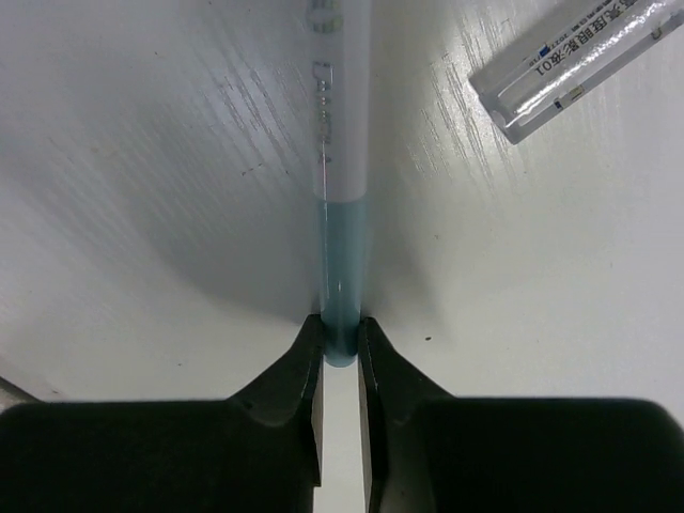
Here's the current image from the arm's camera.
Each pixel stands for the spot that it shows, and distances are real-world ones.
Measured point to point, the point at (97, 283) and the point at (546, 76) are 6in apart.
Between the point at (639, 335) and the point at (220, 115), the greater distance from the camera belongs to the point at (639, 335).
Along the camera's viewing axis, the point at (97, 283) is 6in out.
As far as I can tell, the point at (145, 44) is 4in from the camera.
The estimated depth of the point at (431, 292) from the camera is 5in.
